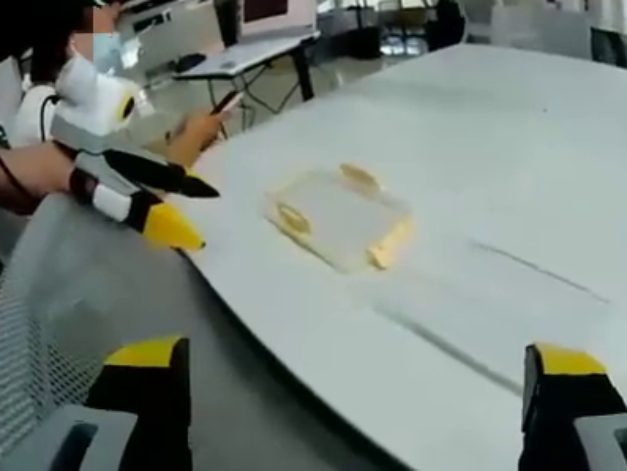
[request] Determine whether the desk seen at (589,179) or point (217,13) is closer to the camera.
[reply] the desk seen at (589,179)
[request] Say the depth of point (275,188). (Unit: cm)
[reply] approximately 45 centimetres
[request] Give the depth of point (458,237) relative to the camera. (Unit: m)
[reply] approximately 0.30 metres
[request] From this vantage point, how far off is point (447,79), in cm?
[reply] approximately 69 centimetres
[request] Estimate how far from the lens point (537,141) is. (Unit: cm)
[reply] approximately 40 centimetres
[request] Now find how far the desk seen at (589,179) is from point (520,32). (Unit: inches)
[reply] approximately 52 inches
